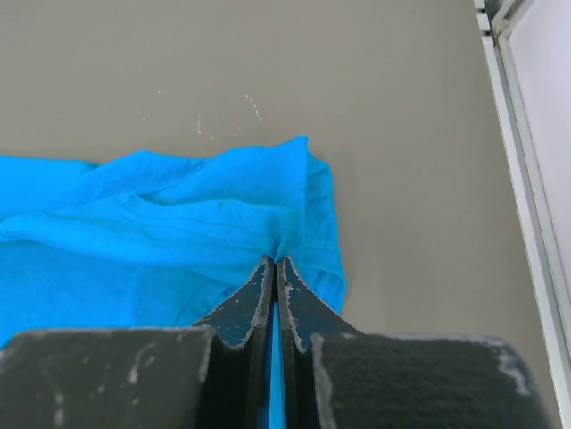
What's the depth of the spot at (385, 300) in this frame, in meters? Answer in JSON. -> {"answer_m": 0.246}
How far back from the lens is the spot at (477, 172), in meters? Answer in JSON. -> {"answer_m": 0.279}
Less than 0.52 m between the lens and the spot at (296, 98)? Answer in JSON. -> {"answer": true}
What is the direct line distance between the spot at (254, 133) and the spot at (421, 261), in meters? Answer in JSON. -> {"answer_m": 0.164}
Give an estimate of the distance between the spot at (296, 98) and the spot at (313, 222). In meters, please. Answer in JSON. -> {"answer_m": 0.116}
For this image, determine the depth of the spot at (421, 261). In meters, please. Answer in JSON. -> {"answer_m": 0.256}
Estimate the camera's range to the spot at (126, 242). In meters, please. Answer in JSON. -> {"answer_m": 0.235}
